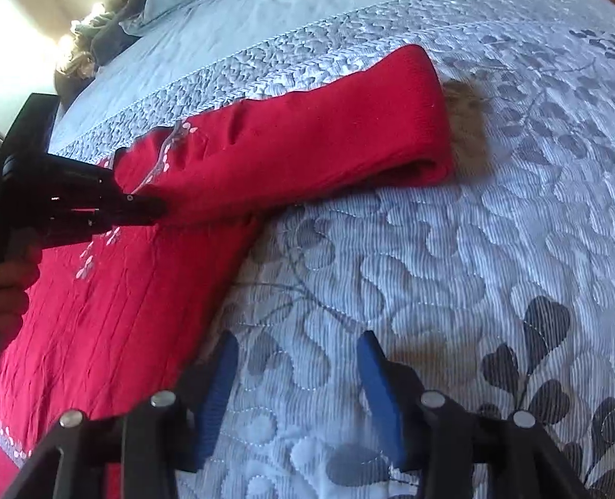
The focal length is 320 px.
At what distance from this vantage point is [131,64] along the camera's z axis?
2.667ft

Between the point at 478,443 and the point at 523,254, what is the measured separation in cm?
10.9

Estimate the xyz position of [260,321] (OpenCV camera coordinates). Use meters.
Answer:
(-0.026, 0.041, 0.177)

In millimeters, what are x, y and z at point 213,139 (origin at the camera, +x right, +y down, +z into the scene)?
(-99, -119, 318)

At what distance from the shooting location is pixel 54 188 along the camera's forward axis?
0.188 meters

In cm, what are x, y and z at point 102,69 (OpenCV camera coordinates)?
(-88.2, -80.6, 102.7)

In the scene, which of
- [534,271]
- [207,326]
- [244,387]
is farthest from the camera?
[207,326]

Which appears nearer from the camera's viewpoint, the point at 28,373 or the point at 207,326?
the point at 207,326

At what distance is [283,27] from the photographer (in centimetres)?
47.3

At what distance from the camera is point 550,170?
0.499 feet

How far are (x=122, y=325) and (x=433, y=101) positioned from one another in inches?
11.07

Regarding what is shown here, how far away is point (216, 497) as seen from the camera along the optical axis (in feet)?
0.426

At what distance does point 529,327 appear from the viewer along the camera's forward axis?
0.399ft

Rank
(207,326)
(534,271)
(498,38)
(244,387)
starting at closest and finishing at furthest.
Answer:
1. (534,271)
2. (244,387)
3. (207,326)
4. (498,38)

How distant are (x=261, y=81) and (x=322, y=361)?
1.181ft

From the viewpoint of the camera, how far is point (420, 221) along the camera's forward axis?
0.172 m

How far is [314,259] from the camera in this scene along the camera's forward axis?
0.607ft

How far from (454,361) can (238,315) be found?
12.3cm

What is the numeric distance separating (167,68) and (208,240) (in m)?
0.626

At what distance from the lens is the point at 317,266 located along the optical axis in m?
0.182

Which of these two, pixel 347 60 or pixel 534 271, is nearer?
pixel 534 271

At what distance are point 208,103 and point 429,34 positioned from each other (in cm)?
30.7

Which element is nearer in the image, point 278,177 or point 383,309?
point 383,309
